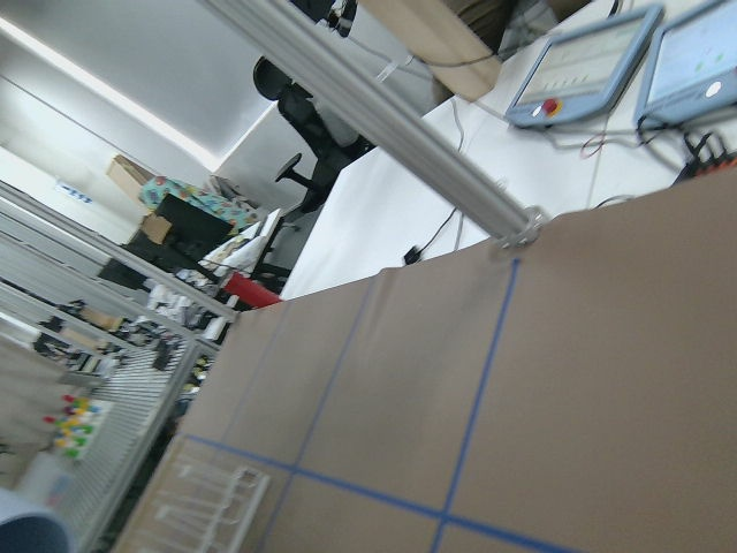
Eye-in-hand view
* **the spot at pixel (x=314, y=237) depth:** 1893 mm
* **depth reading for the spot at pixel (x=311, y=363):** 1121 mm
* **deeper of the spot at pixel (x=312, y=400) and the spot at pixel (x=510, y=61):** the spot at pixel (x=510, y=61)
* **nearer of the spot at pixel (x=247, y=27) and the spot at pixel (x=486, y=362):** the spot at pixel (x=247, y=27)
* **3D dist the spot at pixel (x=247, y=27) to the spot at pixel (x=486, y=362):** 495 mm
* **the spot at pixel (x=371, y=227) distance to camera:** 1539 mm
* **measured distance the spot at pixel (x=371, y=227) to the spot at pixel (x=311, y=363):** 544 mm
